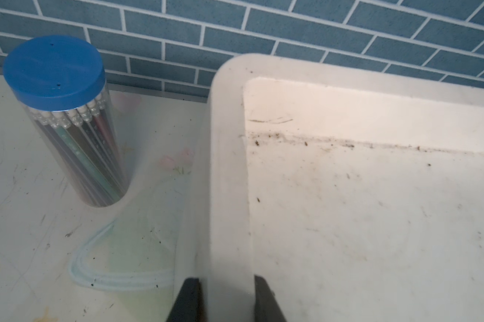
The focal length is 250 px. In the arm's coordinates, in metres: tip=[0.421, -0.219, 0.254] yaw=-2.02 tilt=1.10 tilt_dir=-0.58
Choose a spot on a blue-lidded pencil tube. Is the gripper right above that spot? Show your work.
Blue-lidded pencil tube: at (69, 118)
Spot straight below the gripper: (224, 280)
Error right in the image ≈ -0.108 m
Error up in the image ≈ 0.113 m
Image right, in the arm's axes = (cos(yaw), sin(yaw)) = (cos(-2.02), sin(-2.02)) = (-0.434, -0.901)
Image up, in the arm's axes = (-sin(yaw), cos(yaw)) = (0.901, -0.434)
Move = error right · image right + error up · image up = -0.108 · (-0.434, -0.901) + 0.113 · (0.901, -0.434) = (0.149, 0.048) m
Goal = tip + move = (0.421, -0.219) + (0.149, 0.048) = (0.570, -0.171) m
Distance to move = √(0.149² + 0.048²) = 0.157 m
Lined up (within 0.02 m)? 0.157 ≥ 0.02, so no
